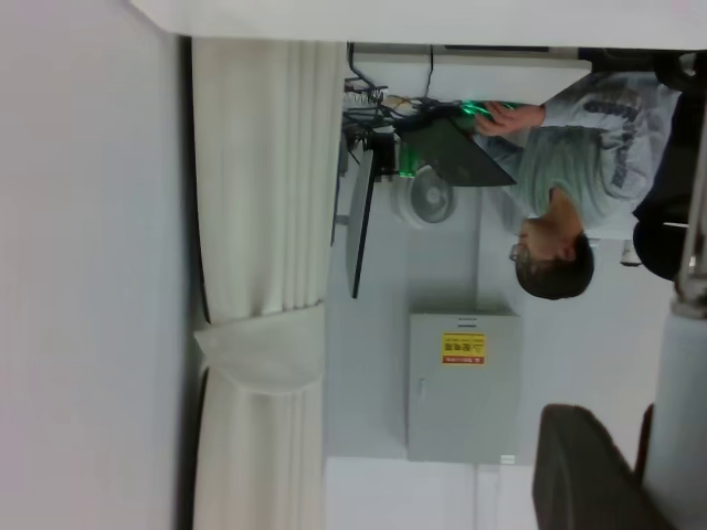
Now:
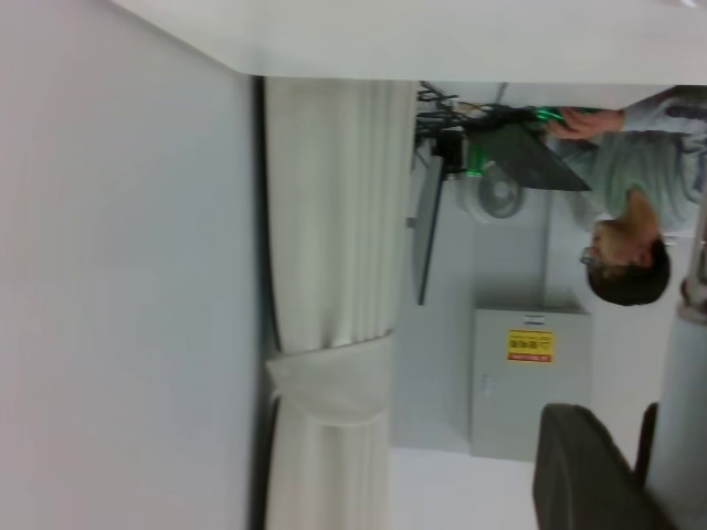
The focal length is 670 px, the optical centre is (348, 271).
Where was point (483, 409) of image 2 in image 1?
[419, 412]
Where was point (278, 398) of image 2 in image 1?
[207, 369]
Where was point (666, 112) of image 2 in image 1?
[585, 107]
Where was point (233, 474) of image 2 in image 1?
[160, 442]
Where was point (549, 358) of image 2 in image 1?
[482, 360]
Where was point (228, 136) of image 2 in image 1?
[151, 90]
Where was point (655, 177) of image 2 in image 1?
[576, 175]
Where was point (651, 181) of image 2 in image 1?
[572, 179]
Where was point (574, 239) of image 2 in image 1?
[504, 243]
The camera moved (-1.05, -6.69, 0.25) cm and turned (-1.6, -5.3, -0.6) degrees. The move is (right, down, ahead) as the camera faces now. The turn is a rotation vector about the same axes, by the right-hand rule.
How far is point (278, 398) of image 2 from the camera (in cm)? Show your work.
Same point in image 1: (207, 369)
Lens distortion: small
Corrected for the turn = (207, 369) rotated by (1.6, 5.3, 0.6) degrees = (270, 347)
Disparity in y = 347 - 398 = -51 px
Pixels from centre = 347 - 271 = 76 px
Depth = (focal length · move down - pixels from centre · move ahead) / disparity = (670 · (-6.69) - 76 · 0.25) / (-51) = (-4482.3 - 19) / (-51) = -4501.3 / (-51) = 88.3 cm
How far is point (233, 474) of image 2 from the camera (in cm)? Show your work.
Same point in image 1: (160, 442)
Lens distortion: small
Corrected for the turn = (160, 442) rotated by (1.6, 5.3, 0.6) degrees = (225, 417)
Disparity in y = 417 - 474 = -57 px
Pixels from centre = 417 - 271 = 146 px
Depth = (focal length · move down - pixels from centre · move ahead) / disparity = (670 · (-6.69) - 146 · 0.25) / (-57) = (-4482.3 - 36.5) / (-57) = -4518.8 / (-57) = 79.3 cm
